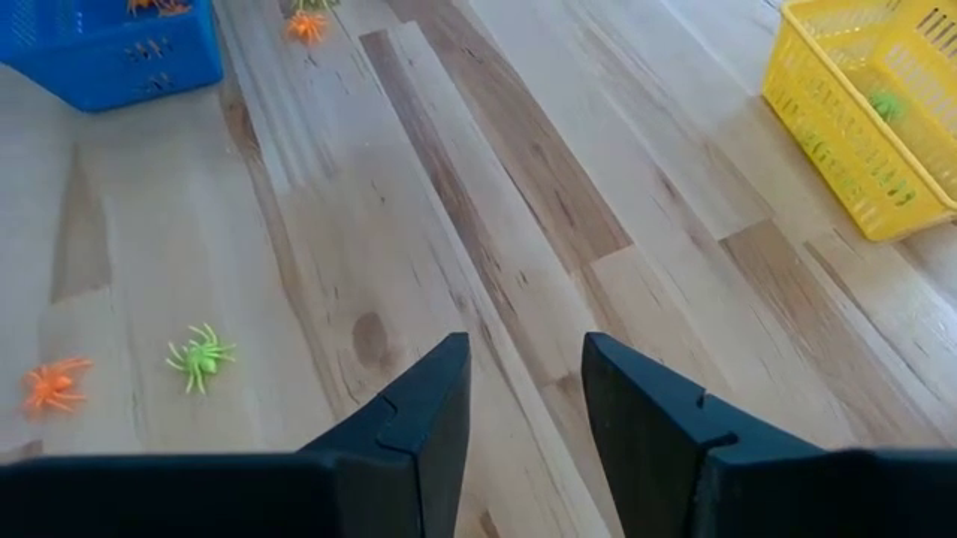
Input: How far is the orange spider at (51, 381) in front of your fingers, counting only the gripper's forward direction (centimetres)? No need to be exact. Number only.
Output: 10
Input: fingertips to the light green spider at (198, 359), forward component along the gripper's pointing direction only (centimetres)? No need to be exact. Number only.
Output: 11
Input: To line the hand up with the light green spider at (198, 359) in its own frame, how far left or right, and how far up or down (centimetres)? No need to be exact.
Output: left by 16 / down by 7
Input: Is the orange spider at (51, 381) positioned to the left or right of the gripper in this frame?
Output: left
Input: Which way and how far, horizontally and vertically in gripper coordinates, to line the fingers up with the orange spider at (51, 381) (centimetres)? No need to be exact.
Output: left by 23 / down by 8
